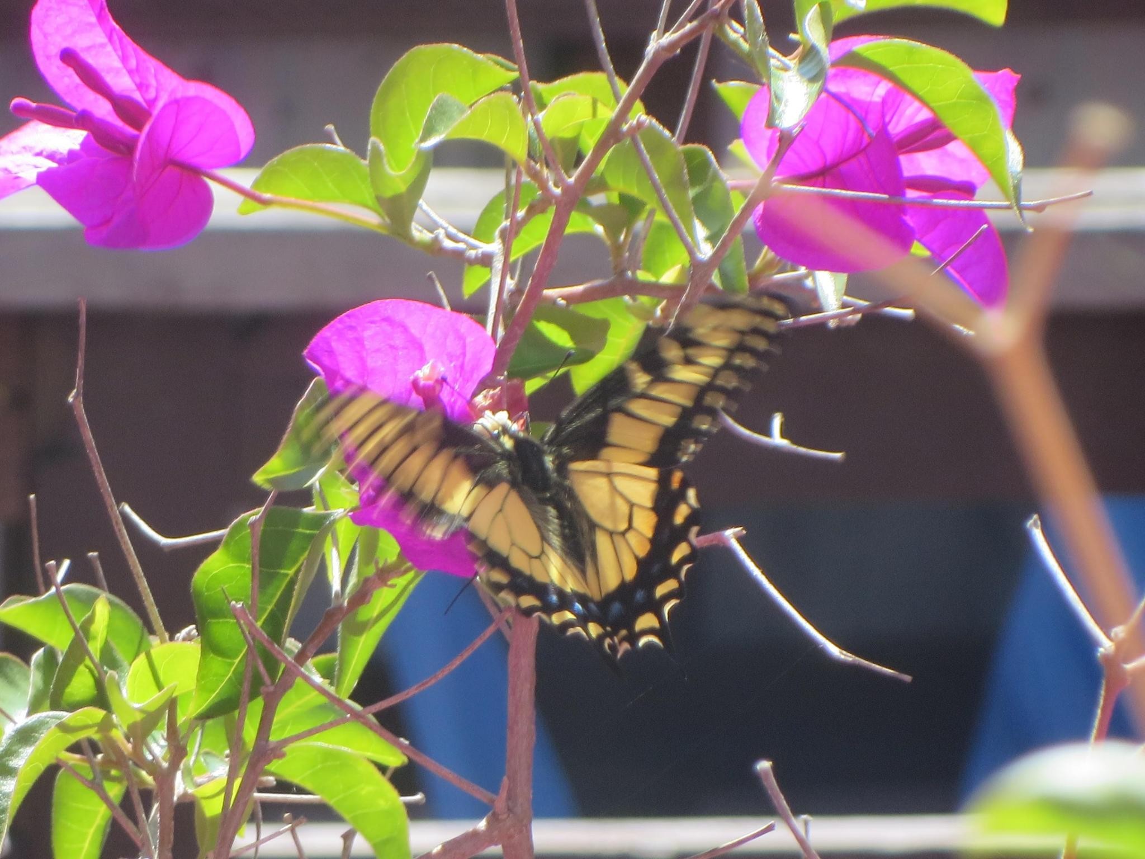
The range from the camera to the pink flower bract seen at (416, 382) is 293 millimeters.
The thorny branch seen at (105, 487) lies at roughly 314 millimeters from the camera.
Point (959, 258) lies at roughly 297 millimeters from the camera.
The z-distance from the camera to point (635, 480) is 405 millimeters.
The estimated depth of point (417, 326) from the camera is 286 millimeters.
